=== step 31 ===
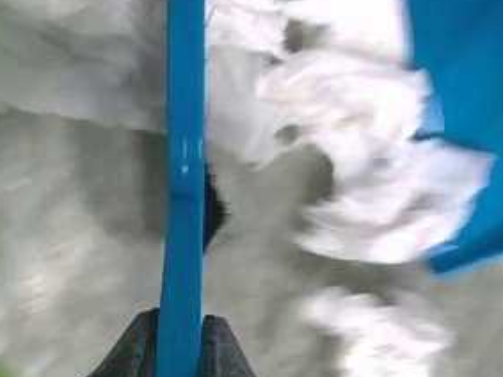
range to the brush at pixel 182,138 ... 15 cm
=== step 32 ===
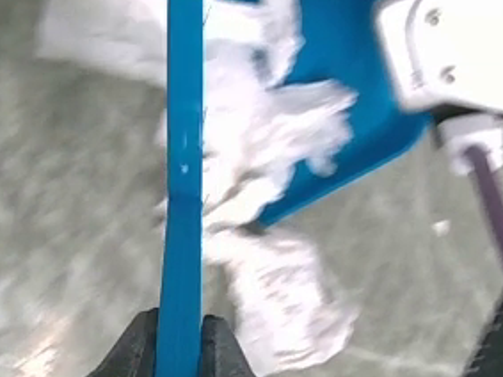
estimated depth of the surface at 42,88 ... 31 cm
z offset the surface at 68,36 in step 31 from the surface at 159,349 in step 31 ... 9 cm
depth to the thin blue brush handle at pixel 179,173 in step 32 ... 15 cm
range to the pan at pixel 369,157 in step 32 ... 37 cm
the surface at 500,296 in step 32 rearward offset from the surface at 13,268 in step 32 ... 15 cm
